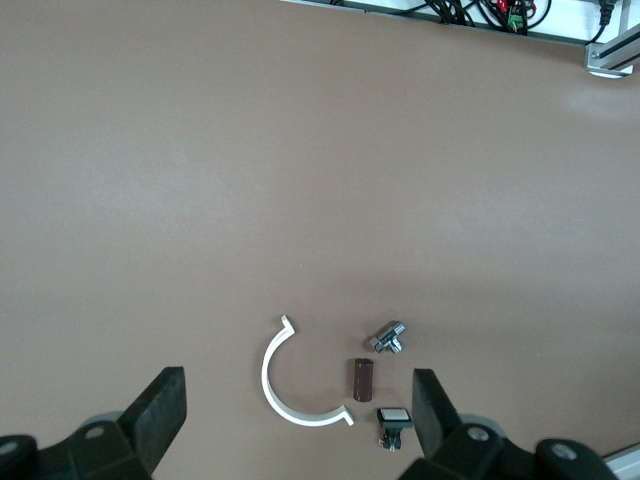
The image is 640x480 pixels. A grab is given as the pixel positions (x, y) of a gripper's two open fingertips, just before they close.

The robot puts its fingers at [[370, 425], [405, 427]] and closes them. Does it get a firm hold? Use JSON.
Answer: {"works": true}

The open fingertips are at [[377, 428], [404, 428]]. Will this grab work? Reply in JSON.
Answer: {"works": true}

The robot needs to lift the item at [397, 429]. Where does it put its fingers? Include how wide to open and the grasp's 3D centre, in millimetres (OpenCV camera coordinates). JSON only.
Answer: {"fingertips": [[368, 430], [411, 430]], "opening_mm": 71, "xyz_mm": [108, 300, 620]}

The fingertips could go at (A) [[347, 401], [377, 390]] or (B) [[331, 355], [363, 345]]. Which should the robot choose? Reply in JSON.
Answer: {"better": "A", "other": "misses"}

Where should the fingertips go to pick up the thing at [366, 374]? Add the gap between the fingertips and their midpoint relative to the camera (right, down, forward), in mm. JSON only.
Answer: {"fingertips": [[347, 377], [375, 378]], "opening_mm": 45, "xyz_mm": [61, 212, 614]}

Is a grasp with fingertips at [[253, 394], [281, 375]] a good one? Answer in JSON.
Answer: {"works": true}

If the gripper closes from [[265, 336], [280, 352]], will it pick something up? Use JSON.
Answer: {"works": true}

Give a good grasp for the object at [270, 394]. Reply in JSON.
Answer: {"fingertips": [[266, 403], [283, 392]]}

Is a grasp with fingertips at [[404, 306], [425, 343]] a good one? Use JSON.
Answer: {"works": false, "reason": "misses"}

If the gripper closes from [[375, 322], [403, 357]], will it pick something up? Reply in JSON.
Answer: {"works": true}

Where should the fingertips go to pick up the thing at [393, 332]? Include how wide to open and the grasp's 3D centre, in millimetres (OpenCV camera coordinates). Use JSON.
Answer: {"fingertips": [[380, 325], [399, 355]], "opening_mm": 59, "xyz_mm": [107, 153, 619]}

